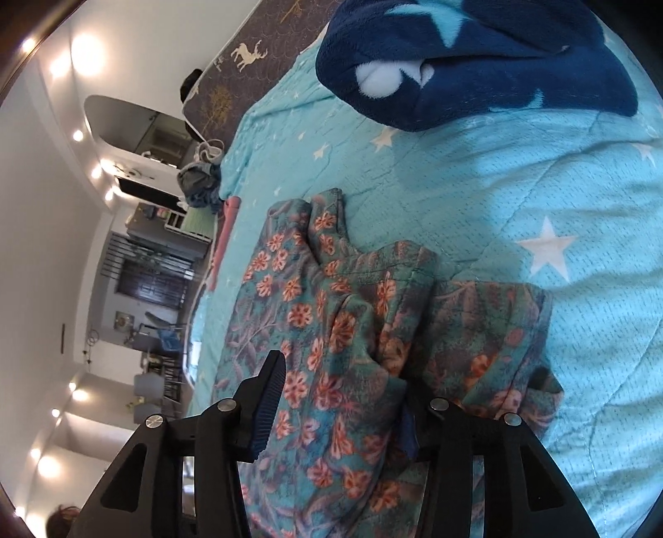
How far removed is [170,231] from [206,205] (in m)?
3.207

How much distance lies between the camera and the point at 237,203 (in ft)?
2.037

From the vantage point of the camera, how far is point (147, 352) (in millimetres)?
3483

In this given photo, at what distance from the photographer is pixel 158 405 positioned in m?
2.906

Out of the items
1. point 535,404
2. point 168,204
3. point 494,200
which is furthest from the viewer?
point 168,204

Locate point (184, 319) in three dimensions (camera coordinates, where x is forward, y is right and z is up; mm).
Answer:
(4078, -2713, -517)

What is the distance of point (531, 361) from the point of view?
0.073 meters

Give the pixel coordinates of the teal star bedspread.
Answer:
(560, 186)

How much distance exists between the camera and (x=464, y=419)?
64 mm

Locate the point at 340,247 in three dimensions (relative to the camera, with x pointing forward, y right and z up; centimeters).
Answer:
(17.2, 0.5, 3.0)

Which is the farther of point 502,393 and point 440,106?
point 440,106

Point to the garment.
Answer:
[332,311]

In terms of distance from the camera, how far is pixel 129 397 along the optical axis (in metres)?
2.983

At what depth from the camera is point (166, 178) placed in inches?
96.96

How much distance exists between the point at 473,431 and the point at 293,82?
0.871 metres

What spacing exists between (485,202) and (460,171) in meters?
0.028

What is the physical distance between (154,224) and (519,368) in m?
4.730

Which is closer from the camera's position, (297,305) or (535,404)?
(535,404)

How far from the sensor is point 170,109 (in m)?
1.213
